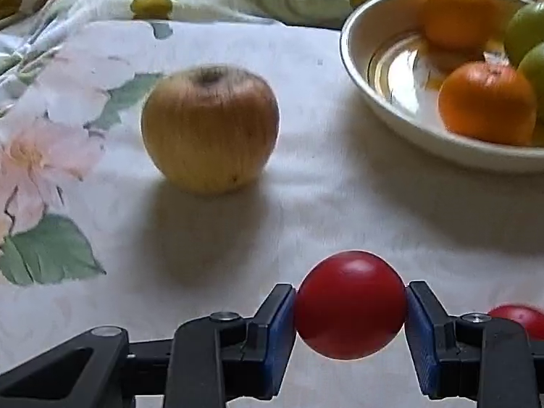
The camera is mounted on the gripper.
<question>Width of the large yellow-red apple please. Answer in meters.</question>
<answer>0.070</answer>
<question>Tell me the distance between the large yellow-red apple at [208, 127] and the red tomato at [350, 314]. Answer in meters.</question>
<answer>0.143</answer>
